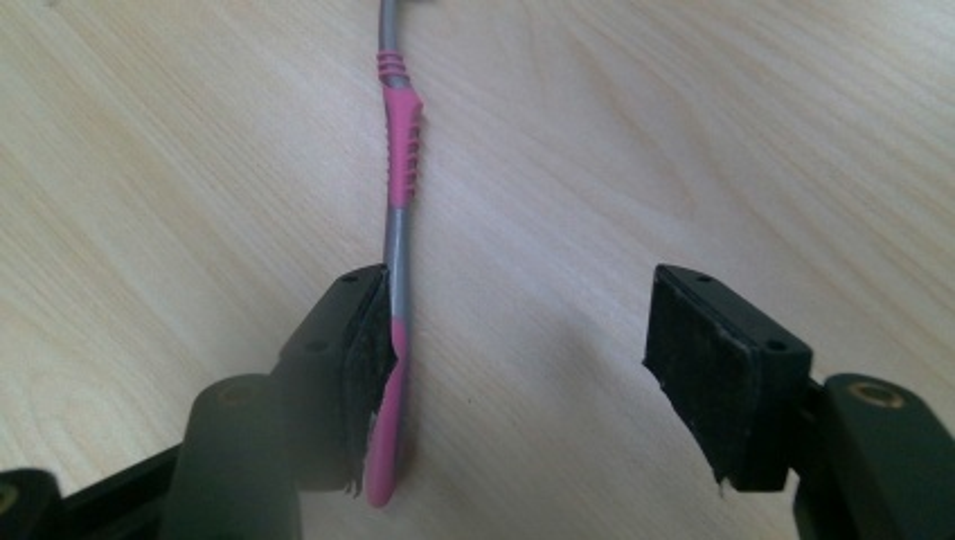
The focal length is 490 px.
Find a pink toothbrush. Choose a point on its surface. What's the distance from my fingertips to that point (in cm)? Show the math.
Where the fingertips would meet: at (515, 298), depth ≈ 11.2 cm
Pink toothbrush: at (402, 102), depth ≈ 15.0 cm
Forward = object depth - fingertip depth = 15.0 - 11.2 = 3.8 cm
Right of the fingertips ≈ -3.2 cm
Down from the fingertips ≈ -5.8 cm
Straight-line distance = sqrt(forward^2 + right^2 + down^2) = sqrt(3.8^2 + (-3.2)^2 + (-5.8)^2) = 7.6 cm
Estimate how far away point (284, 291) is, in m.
0.146
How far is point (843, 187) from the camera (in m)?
0.148
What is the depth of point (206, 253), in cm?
14.9
